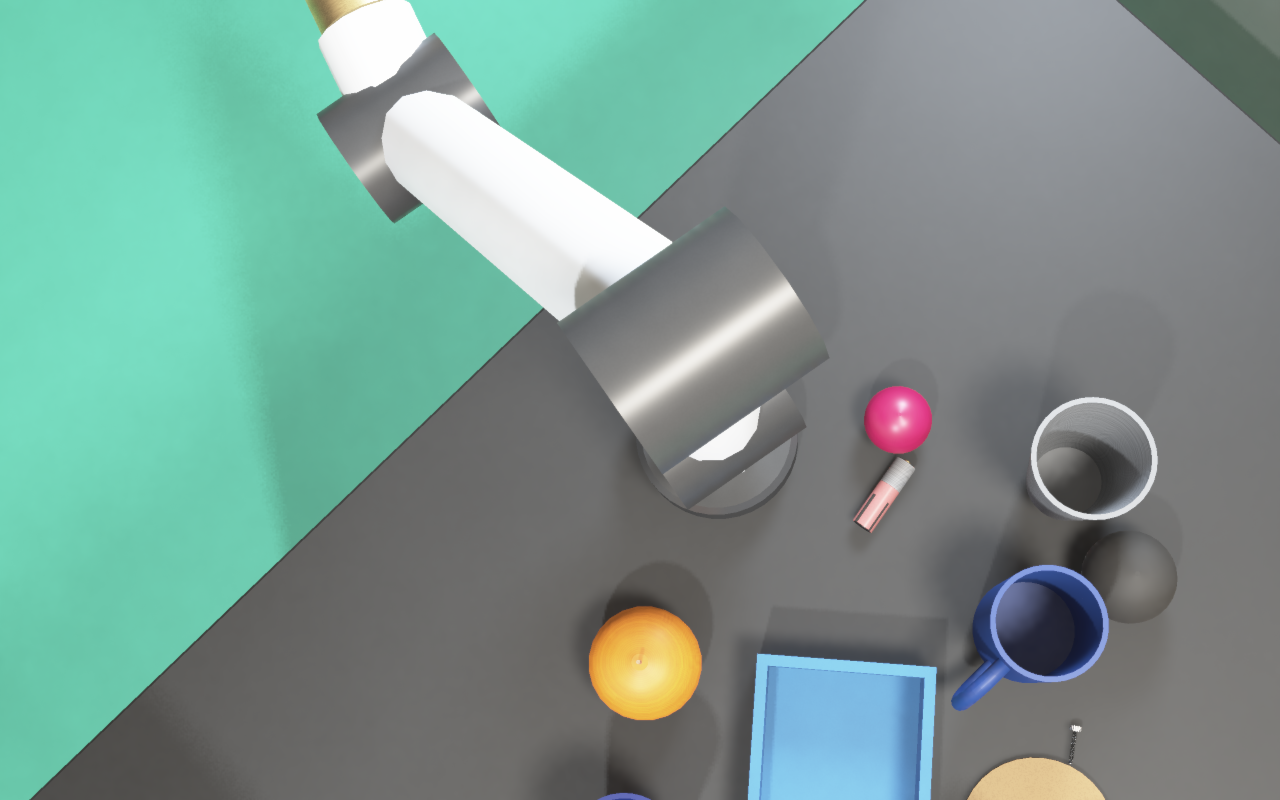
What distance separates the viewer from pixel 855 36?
113.2 centimetres

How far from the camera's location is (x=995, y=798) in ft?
3.395

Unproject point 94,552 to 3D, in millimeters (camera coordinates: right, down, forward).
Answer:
(-661, 185, 2032)

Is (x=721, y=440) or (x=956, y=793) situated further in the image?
(x=956, y=793)

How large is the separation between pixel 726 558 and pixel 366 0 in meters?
0.412

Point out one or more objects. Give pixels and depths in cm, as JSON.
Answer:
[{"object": "battery", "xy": [884, 494], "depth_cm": 106.3}]

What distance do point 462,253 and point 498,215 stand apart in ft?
4.087

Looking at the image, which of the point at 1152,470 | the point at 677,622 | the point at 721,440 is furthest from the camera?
the point at 677,622

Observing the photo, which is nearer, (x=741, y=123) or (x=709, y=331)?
(x=709, y=331)

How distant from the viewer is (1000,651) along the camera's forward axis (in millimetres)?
946

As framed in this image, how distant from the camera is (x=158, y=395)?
2058 millimetres

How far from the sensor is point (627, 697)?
101.4cm

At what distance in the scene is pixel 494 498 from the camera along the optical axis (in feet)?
3.619

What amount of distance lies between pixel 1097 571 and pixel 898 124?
12.74 inches

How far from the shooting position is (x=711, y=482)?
967mm

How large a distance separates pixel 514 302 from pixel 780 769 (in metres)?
1.068

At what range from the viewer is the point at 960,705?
97.6cm

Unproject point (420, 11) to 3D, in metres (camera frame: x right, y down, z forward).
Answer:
(-0.276, -0.489, 2.109)
